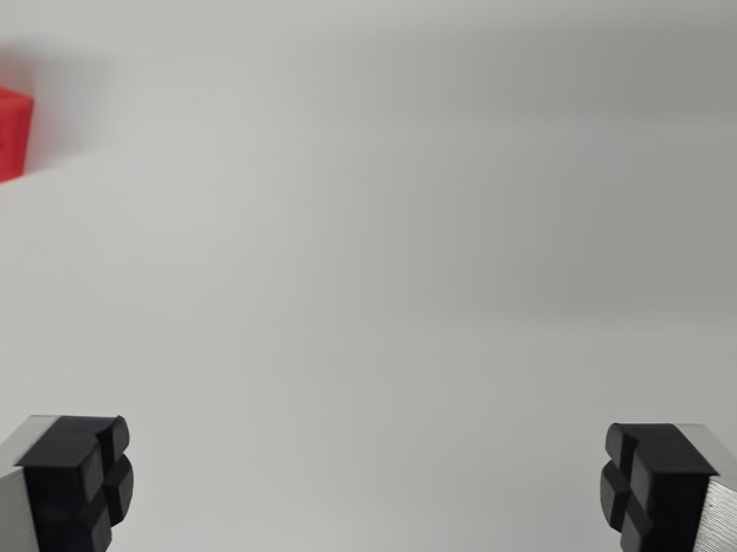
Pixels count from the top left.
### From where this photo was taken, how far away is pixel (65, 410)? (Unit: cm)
Close to 45.6 centimetres.

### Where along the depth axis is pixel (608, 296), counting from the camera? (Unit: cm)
Estimated at 41.9 centimetres.

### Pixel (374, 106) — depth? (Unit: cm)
The depth is 38.6 centimetres.

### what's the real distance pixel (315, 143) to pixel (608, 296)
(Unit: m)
It comes to 0.228 metres.

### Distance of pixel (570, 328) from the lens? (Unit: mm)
Looks like 427 millimetres.

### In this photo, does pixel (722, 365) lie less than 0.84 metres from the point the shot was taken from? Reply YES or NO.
YES

